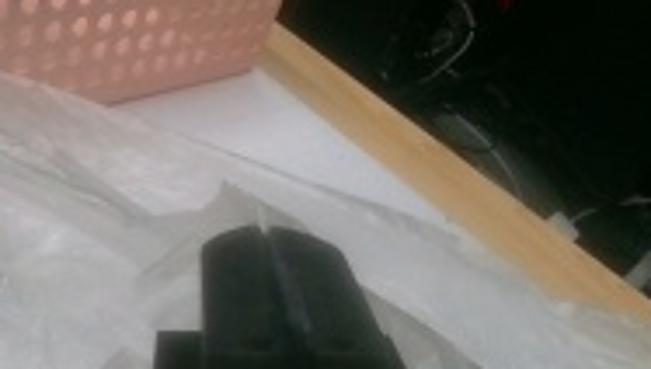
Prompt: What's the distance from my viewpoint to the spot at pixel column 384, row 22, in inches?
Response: approx. 69.4 inches

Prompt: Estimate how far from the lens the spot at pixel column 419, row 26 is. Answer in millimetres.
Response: approx. 1867 millimetres

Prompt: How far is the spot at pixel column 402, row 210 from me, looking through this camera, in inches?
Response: approx. 16.4 inches

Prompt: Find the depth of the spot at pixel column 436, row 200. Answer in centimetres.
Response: approx. 47.5 centimetres

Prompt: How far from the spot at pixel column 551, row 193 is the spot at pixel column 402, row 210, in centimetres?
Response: approx. 152.8 centimetres

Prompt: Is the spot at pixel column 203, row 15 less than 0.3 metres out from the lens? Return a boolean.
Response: false

